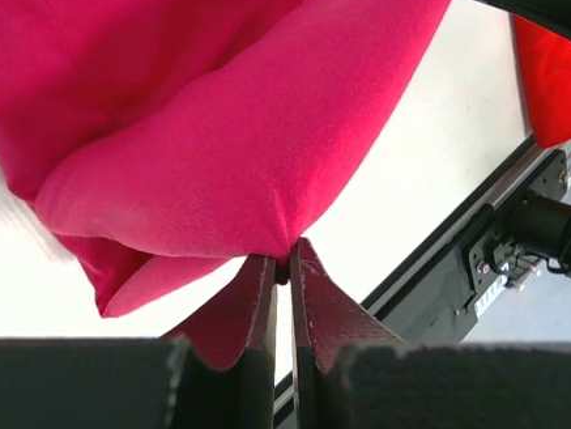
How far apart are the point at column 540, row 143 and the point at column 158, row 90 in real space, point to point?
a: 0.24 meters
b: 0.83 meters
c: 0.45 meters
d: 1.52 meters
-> c
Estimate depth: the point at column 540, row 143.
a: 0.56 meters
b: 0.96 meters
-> a
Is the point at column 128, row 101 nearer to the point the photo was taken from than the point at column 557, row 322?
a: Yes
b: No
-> a
